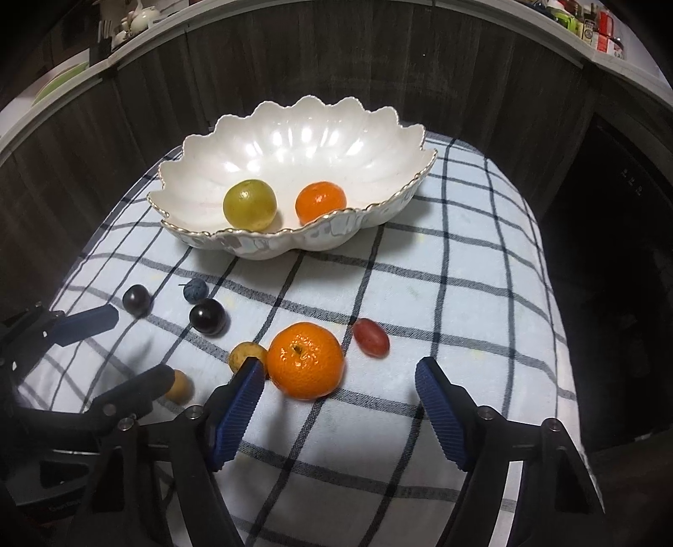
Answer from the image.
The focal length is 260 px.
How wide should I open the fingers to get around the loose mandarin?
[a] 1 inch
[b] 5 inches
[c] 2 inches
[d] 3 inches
c
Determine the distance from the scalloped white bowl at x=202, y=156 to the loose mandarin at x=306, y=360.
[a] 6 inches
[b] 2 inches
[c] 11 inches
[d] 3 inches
c
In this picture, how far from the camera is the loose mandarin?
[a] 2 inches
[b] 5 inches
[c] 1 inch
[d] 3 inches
b
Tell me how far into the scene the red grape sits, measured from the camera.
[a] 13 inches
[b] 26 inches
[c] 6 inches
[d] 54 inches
c
